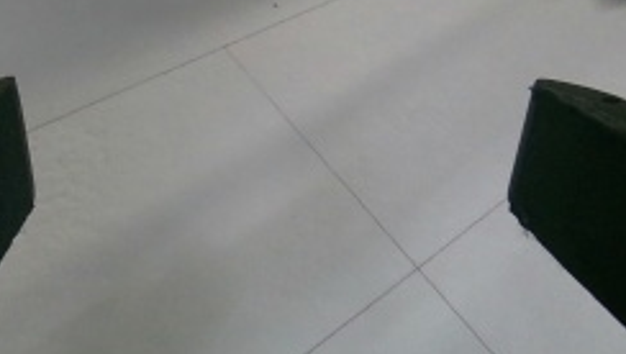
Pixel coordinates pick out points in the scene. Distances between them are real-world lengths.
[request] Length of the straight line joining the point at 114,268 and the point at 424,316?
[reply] 8.1 cm.
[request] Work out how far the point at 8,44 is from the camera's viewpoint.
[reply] 16.2 cm.
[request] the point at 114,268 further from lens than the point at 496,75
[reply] No.
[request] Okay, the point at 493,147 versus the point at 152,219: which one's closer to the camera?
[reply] The point at 152,219.
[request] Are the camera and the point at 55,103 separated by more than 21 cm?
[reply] No.
